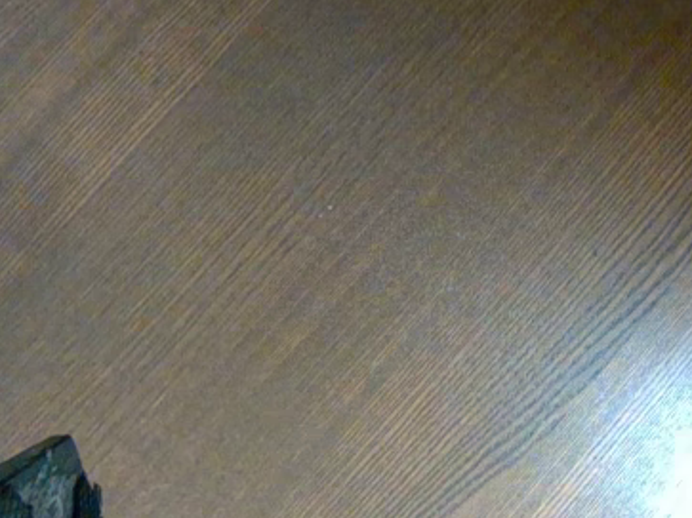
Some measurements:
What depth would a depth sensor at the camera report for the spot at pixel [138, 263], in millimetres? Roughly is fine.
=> 344 mm.
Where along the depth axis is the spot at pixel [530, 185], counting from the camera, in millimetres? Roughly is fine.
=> 340 mm.
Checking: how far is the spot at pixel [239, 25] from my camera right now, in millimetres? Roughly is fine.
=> 356 mm.
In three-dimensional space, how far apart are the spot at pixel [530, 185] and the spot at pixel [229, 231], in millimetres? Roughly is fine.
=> 169 mm.
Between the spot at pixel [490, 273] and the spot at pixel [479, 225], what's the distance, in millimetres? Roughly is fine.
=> 27 mm.
